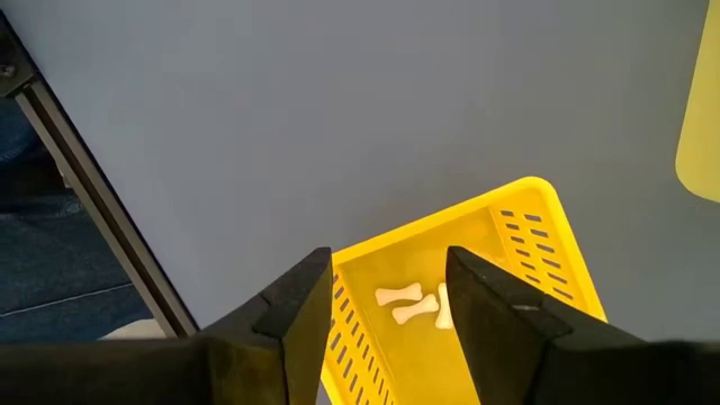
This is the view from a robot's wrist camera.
Vertical misalignment, gripper frame, to the yellow basket at x=394, y=363: how much and which way? Answer: down: 4.2 inches
